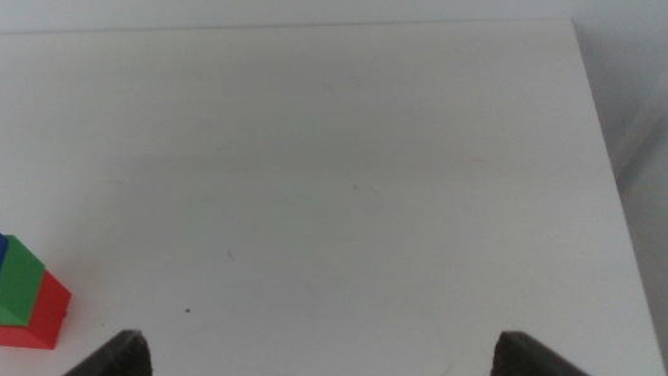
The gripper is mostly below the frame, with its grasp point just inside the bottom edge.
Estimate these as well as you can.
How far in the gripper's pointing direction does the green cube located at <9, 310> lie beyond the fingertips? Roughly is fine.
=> around 25 centimetres
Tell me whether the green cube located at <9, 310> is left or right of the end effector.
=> left
